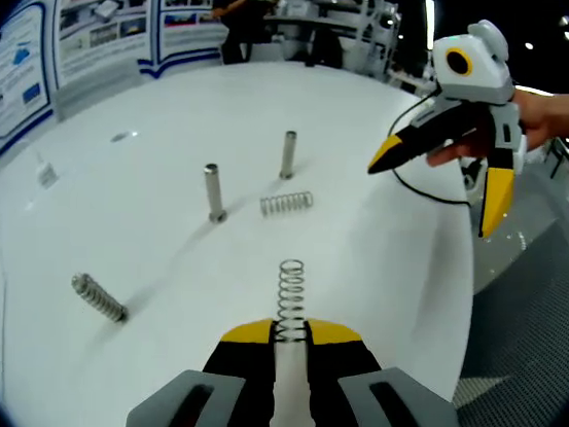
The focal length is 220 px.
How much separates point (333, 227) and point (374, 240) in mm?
44

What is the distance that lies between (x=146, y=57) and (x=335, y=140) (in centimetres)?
215.1

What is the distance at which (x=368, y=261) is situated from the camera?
0.613 feet

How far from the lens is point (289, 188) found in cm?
24.8

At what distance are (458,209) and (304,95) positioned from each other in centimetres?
51.0

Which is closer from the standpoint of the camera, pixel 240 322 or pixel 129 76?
pixel 240 322

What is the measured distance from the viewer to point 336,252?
19.1 cm

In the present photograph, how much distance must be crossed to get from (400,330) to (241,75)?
0.944 meters

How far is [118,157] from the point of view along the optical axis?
10.63 inches

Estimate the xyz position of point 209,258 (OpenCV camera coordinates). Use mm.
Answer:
(-63, 38, 173)

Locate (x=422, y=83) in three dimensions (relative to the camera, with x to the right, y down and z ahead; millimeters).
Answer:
(3561, -3385, 4088)

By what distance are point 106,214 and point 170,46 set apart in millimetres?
2266

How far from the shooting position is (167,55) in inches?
58.75

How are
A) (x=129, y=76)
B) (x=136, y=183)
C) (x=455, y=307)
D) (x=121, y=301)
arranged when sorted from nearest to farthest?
(x=121, y=301), (x=455, y=307), (x=136, y=183), (x=129, y=76)

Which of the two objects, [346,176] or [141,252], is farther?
[346,176]

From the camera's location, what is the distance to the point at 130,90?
657mm

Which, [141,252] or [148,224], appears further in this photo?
[148,224]

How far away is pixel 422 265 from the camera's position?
0.187 meters

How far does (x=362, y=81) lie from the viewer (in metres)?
1.078

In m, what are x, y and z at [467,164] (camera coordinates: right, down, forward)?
(0.794, -0.220, 0.683)

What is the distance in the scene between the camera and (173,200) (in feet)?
0.711

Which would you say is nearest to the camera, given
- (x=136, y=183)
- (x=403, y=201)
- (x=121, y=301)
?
(x=121, y=301)

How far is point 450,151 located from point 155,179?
0.340 m
